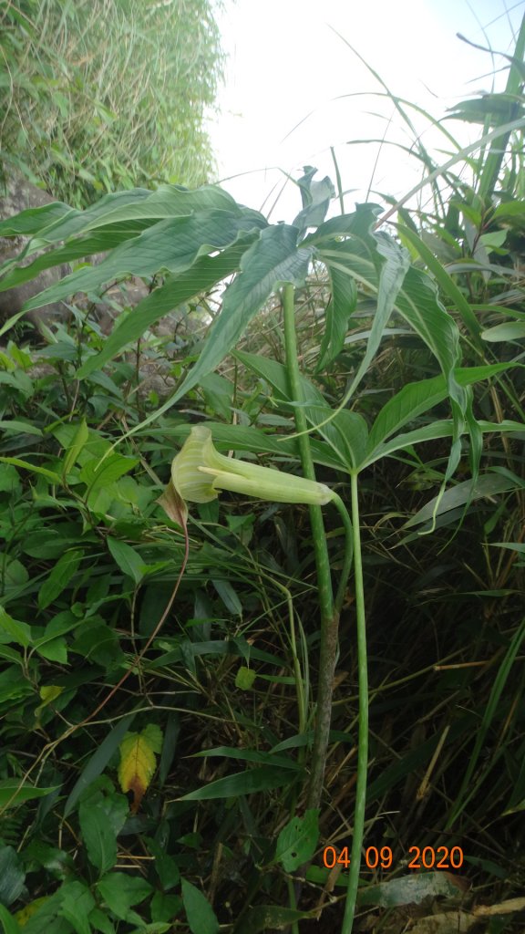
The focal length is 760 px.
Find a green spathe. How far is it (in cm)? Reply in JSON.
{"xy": [236, 475], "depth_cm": 56.5}
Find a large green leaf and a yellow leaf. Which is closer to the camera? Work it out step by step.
Large green leaf: at (157, 250), depth ≈ 51.4 cm
Yellow leaf: at (138, 762), depth ≈ 75.7 cm
Compare the depths: 51.4 < 75.7
Closer: large green leaf
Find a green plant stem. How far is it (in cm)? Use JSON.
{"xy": [321, 565], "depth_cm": 64.5}
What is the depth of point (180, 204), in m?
0.557
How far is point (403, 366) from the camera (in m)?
0.967
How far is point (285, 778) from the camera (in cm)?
72.9
